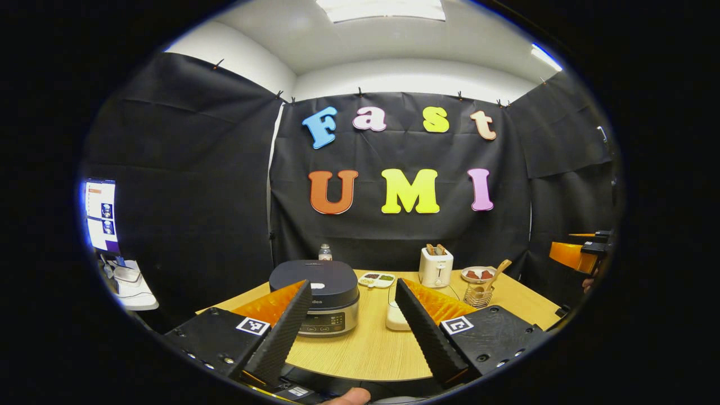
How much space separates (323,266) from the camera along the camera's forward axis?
448 mm

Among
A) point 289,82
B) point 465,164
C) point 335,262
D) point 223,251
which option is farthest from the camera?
point 289,82

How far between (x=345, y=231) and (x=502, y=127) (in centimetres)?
134.4

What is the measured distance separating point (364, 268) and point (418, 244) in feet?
1.11

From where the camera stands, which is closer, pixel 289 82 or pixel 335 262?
pixel 335 262

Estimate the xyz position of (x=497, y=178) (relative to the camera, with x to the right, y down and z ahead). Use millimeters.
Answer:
(848, -173, 852)

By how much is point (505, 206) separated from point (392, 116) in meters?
0.96

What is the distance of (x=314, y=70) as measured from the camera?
1403 mm

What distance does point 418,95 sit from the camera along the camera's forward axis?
1.04m

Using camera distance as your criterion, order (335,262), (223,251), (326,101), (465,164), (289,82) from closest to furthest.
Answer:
(335,262) < (223,251) < (465,164) < (326,101) < (289,82)

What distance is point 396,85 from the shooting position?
1201mm

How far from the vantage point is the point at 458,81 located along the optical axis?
1.06 m

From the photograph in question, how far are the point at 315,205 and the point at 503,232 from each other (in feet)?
3.74

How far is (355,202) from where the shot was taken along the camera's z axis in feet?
3.32

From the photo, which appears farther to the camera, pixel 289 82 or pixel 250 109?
pixel 289 82

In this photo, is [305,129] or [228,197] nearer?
[228,197]

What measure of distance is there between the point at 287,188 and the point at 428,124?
3.350 ft

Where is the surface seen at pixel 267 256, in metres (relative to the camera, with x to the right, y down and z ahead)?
(-0.600, 0.396, 1.017)

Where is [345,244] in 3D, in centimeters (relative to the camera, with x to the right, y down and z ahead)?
(-8.0, 27.0, 98.5)

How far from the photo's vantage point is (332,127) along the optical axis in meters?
1.10

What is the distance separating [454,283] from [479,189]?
62.7cm

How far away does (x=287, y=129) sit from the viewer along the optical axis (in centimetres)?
113.1

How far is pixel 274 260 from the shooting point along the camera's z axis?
1.05m
